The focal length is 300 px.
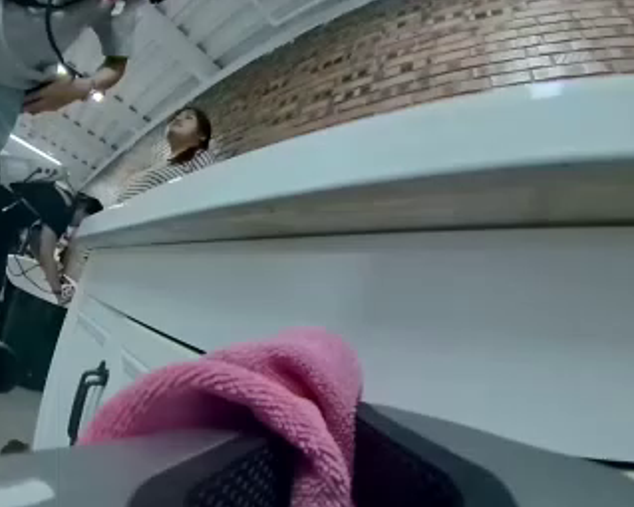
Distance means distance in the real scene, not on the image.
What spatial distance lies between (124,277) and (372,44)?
4.112ft

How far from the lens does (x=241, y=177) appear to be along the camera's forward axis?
196 millimetres

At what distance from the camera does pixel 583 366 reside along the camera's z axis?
83 millimetres

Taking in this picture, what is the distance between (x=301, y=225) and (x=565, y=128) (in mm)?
143

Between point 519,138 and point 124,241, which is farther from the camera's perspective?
point 124,241

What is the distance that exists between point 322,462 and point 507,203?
116 mm

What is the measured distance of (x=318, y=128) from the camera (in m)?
1.06

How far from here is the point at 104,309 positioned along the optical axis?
383 millimetres

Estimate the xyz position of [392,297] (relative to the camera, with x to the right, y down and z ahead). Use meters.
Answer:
(0.036, 0.021, 0.141)

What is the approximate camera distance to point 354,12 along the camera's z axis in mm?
1331

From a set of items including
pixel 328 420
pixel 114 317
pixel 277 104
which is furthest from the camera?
pixel 277 104

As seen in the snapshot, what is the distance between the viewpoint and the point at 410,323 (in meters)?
0.13

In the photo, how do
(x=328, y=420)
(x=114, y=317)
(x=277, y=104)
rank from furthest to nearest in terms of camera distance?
(x=277, y=104), (x=114, y=317), (x=328, y=420)

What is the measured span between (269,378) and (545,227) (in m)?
0.13

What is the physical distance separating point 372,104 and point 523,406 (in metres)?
1.02

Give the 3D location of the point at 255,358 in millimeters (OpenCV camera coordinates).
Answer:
(-20, 35, 95)

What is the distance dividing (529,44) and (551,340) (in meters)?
1.01

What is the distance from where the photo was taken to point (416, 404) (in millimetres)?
113

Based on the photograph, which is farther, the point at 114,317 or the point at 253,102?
the point at 253,102

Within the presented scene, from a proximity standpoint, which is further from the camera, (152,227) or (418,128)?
(152,227)

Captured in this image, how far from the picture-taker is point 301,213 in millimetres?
171

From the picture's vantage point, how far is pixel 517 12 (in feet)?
2.38

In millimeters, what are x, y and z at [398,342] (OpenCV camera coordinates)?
(37, 41, 130)
